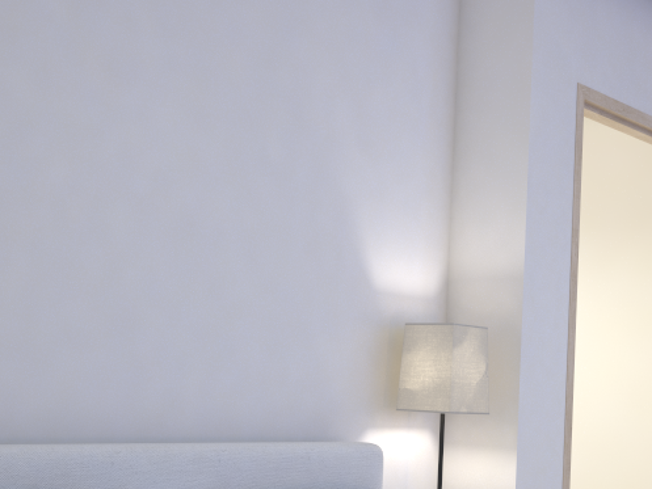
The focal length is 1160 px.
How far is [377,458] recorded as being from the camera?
11.0 ft

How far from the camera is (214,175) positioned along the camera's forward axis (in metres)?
3.15

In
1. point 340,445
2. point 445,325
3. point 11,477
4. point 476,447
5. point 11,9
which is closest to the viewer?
point 11,477

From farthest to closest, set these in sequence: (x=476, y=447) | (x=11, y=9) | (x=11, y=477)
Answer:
(x=476, y=447) > (x=11, y=9) > (x=11, y=477)

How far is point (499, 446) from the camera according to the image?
3.70 metres

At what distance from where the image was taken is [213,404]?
3106 mm

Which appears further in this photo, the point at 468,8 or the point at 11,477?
the point at 468,8

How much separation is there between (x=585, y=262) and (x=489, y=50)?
229 centimetres

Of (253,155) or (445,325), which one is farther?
(445,325)

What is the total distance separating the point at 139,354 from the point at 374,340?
93cm

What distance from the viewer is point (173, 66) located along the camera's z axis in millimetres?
3068

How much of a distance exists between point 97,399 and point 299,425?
2.37 ft

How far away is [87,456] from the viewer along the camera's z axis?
2594mm

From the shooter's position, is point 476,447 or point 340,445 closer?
point 340,445

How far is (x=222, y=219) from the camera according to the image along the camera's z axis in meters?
3.17

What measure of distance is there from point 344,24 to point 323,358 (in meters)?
1.02

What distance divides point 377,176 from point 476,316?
0.59 m

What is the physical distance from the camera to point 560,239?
390cm

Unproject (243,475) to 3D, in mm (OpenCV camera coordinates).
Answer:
(-211, 590, 2940)

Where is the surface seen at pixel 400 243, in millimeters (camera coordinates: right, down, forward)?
(241, -3, 3738)

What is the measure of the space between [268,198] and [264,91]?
301mm

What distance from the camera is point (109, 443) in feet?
8.94

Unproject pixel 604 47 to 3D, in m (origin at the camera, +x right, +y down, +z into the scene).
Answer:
(0.99, -0.70, 4.17)
